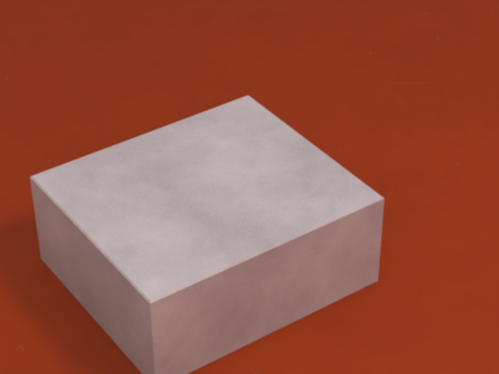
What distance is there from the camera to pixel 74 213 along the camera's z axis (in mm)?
585

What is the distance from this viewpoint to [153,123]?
0.748 meters

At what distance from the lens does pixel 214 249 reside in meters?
0.562

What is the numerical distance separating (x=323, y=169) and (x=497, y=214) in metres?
0.118

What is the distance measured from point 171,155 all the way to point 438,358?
0.169 m

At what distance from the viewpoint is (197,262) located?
55.5 cm

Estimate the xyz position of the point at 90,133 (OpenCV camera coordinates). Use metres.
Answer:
(-0.097, -0.032, 0.739)

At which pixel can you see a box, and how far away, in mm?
(207, 234), 571 mm

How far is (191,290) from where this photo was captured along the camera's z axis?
0.545m

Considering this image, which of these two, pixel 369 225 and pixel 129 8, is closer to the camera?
pixel 369 225

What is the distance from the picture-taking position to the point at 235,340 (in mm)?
582

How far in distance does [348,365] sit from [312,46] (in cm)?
30.5

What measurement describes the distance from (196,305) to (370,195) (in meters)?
0.107

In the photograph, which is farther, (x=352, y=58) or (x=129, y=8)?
(x=129, y=8)

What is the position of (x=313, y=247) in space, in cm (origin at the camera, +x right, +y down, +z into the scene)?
(3.0, 2.9, 58.1)

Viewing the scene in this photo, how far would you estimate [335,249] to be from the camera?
1.944 feet

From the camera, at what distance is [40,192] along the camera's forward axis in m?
0.605

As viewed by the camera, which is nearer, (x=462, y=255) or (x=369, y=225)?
(x=369, y=225)
